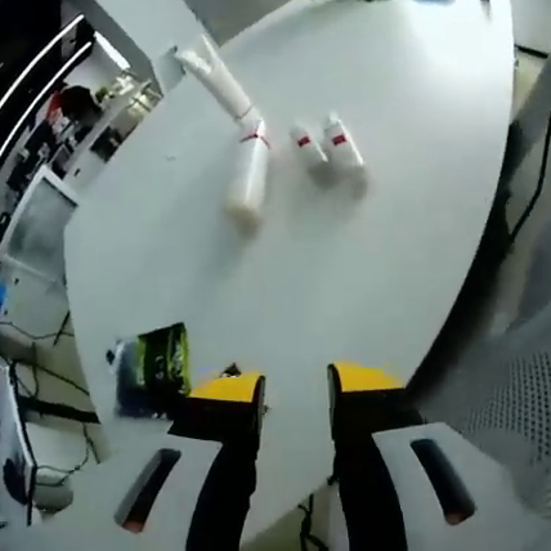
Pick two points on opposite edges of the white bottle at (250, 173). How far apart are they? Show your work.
Real size ≈ 3.9 cm
Opposite edges: (234, 171), (266, 176)
Size in the image = √((266 - 234)² + (176 - 171)²) = 32 px
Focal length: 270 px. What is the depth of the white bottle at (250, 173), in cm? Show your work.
Distance = focal length × real size / size in the image = 270 × 3.9 / 32 = 32.9 cm
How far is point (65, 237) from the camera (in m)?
0.775
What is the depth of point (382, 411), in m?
0.068
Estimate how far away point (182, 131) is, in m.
0.597
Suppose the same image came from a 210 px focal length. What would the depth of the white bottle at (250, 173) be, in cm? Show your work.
Distance = focal length × real size / size in the image = 210 × 3.9 / 32 = 25.6 cm
